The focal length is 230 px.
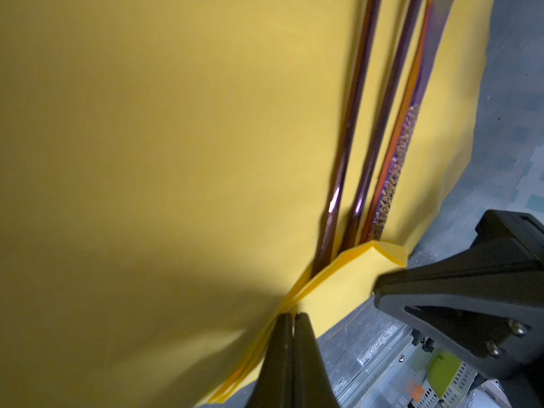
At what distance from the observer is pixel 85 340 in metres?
0.056

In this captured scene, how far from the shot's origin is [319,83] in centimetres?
6.2

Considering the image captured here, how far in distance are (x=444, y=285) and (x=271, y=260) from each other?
0.328 feet

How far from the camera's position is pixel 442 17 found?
3.04 inches

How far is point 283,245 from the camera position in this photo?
0.260ft

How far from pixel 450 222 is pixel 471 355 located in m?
0.122

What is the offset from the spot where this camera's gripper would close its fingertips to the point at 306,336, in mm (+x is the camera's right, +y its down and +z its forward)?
(4, -6, -17)

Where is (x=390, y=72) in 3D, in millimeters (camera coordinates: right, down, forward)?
(42, -44, 76)

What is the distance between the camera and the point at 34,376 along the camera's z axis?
0.053 m

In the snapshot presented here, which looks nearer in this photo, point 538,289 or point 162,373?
point 162,373

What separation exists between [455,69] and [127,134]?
13.6 cm

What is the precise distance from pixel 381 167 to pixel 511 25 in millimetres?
135

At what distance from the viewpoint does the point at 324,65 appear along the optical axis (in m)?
0.060

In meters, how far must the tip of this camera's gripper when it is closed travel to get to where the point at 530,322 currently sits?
0.112

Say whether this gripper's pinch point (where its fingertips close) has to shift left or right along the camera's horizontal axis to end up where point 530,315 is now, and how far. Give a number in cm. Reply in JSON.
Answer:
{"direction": "right", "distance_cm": 11.0}

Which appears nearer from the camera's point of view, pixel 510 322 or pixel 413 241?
pixel 510 322

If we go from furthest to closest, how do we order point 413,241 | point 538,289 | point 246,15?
point 413,241 → point 538,289 → point 246,15

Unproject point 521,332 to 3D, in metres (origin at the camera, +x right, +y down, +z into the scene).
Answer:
(0.120, 0.058, 0.101)

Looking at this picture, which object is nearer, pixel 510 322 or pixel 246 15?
pixel 246 15

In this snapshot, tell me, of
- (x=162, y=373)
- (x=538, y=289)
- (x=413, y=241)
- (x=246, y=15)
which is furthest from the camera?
(x=413, y=241)

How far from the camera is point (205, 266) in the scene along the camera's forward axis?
0.213 feet

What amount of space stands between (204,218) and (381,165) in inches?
3.04

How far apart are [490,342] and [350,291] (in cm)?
8.5

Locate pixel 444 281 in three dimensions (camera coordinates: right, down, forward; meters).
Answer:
(0.092, 0.038, 0.114)

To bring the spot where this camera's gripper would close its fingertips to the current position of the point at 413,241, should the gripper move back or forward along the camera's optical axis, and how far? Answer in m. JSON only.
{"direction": "forward", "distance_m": 0.064}

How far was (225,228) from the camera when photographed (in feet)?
0.208

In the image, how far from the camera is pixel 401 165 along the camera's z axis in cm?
9.8
